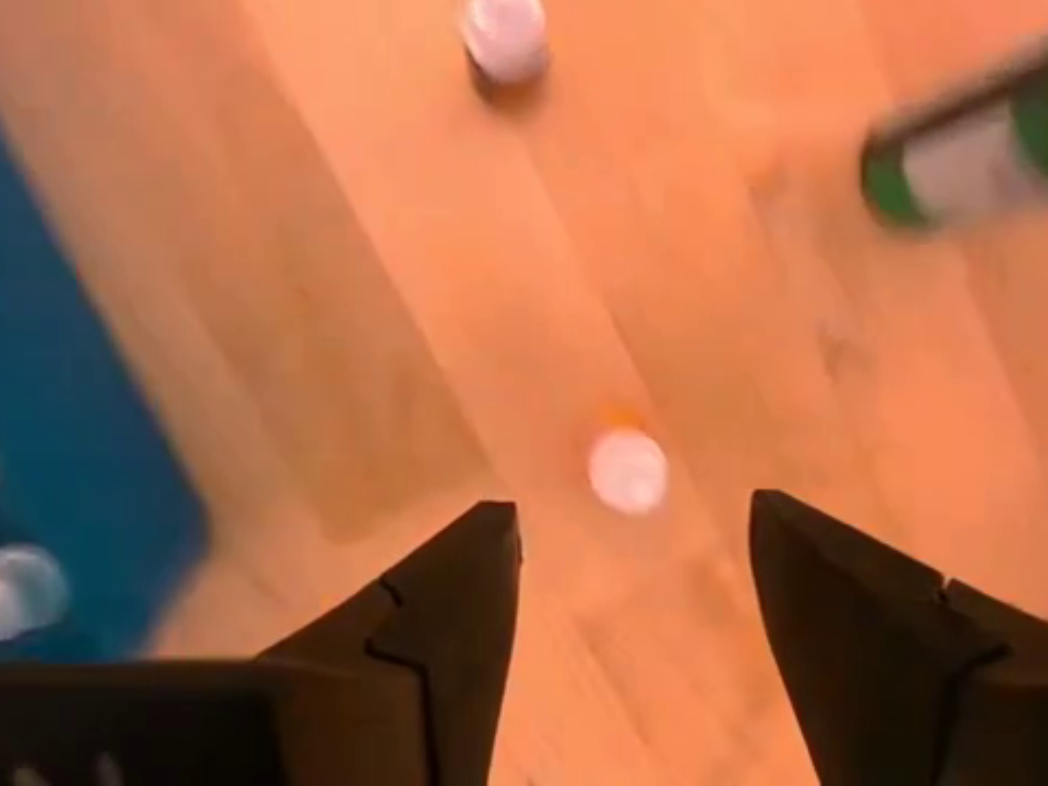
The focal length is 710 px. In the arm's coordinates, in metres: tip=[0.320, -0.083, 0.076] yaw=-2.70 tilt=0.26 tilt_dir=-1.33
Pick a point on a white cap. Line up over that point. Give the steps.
White cap: pixel (629, 468)
Where the gripper would land: (607, 464)
Error right in the picture ≈ 0.004 m
Error up in the picture ≈ 0.000 m
Picture right, in the arm's axes = (cos(yaw), sin(yaw)) = (cos(-2.70), sin(-2.70)) = (-0.904, -0.427)
Picture up, in the arm's axes = (-sin(yaw), cos(yaw)) = (0.427, -0.904)
Move = error right × picture right + error up × picture up = 0.004 × (-0.904, -0.427) + 0.000 × (0.427, -0.904) = (-0.004, -0.002) m
New position = tip + move = (0.320, -0.083) + (-0.004, -0.002) = (0.316, -0.085) m
Distance to move = √((-0.004)² + (-0.002)²) = 0.004 m
Lined up before the move (within 0.02 m)? 0.004 < 0.02, so yes
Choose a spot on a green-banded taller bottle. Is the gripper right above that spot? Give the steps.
Green-banded taller bottle: pixel (1046, 118)
Where the gripper would land: (607, 464)
Error right in the picture ≈ 0.075 m
Error up in the picture ≈ 0.067 m
Picture right, in the arm's axes = (cos(yaw), sin(yaw)) = (cos(-2.70), sin(-2.70)) = (-0.904, -0.427)
Picture up, in the arm's axes = (-sin(yaw), cos(yaw)) = (0.427, -0.904)
Move = error right × picture right + error up × picture up = 0.075 × (-0.904, -0.427) + 0.067 × (0.427, -0.904) = (-0.039, -0.093) m
New position = tip + move = (0.320, -0.083) + (-0.039, -0.093) = (0.281, -0.176) m
Distance to move = √((-0.039)² + (-0.093)²) = 0.101 m
Lined up (within 0.02 m)? 0.101 ≥ 0.02, so no
